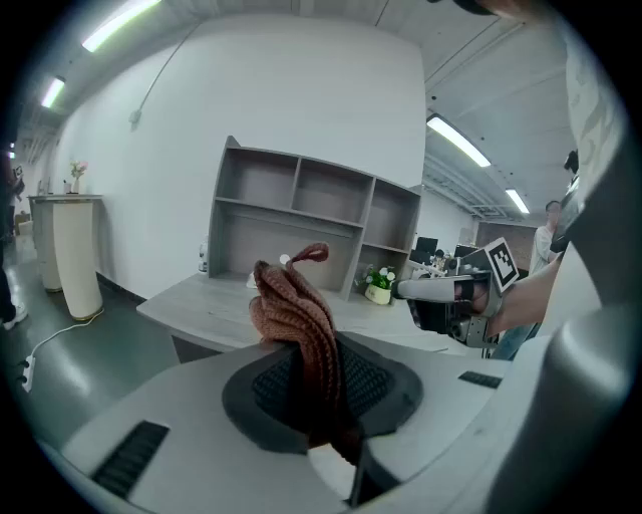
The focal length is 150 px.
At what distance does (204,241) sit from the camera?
56.1cm

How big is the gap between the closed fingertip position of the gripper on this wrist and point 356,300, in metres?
0.634

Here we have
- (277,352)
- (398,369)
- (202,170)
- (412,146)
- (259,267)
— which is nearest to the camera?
(398,369)

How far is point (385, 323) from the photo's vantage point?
53.0cm

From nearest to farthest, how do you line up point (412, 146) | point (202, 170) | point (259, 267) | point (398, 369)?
1. point (398, 369)
2. point (259, 267)
3. point (202, 170)
4. point (412, 146)

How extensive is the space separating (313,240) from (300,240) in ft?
0.207

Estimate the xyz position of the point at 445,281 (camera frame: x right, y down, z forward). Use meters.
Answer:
(0.152, 0.030, 0.152)

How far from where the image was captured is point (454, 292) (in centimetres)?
14.4

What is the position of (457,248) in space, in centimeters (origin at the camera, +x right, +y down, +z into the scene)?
(242.2, -15.0, 213.5)

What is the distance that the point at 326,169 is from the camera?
23.44 inches

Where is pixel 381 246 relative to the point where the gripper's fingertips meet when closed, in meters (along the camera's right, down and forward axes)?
(0.258, -0.099, 0.524)

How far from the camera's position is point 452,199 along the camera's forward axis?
3160 mm

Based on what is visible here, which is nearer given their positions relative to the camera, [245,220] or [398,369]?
[398,369]

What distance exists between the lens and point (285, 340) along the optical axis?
92 millimetres

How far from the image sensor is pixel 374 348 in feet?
0.249

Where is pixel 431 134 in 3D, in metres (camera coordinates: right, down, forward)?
(1.875, -2.083, 1.784)

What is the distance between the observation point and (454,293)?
0.144 meters

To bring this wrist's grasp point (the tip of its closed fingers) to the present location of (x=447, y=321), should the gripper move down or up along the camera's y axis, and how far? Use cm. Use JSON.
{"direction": "down", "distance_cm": 4.4}

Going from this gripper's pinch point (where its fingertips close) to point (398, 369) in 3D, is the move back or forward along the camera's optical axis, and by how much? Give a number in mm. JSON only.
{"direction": "back", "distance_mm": 57}

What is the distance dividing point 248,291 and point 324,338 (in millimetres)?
557

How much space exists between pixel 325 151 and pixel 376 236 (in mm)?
502

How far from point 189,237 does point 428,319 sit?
3.308 ft

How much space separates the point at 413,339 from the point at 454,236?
15.955 feet

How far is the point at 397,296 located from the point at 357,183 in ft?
2.096

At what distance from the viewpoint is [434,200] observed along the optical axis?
3346 mm

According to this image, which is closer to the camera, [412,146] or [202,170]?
[202,170]

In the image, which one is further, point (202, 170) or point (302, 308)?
point (202, 170)
